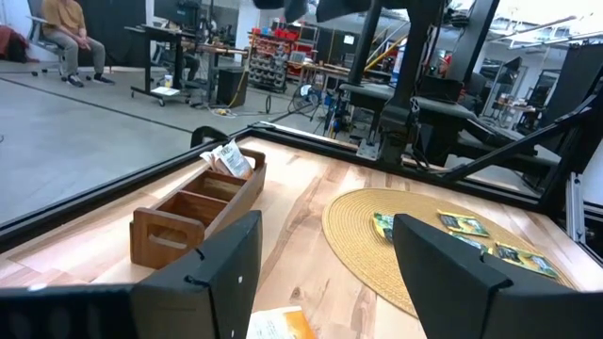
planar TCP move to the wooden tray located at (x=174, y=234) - 15.9 cm left / 13.1 cm down
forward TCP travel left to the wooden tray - 20.5 cm
